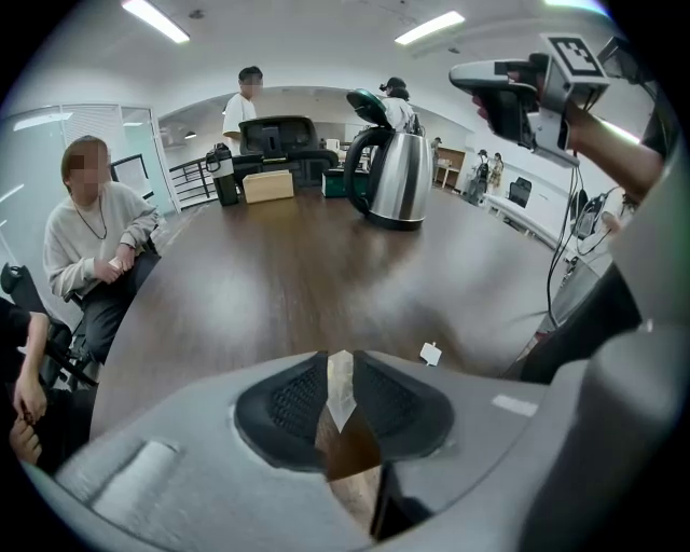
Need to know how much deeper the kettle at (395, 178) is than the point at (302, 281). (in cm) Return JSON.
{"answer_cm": 7.7}
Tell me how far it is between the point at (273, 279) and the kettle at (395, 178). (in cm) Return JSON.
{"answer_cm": 30.1}
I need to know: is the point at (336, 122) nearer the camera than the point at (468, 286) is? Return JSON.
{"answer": false}
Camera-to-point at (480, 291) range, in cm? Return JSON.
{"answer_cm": 21.0}
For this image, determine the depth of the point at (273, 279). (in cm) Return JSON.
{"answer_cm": 22.2}
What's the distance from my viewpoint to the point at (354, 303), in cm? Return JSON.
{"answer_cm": 19.5}
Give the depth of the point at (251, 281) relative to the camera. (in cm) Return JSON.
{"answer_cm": 21.8}
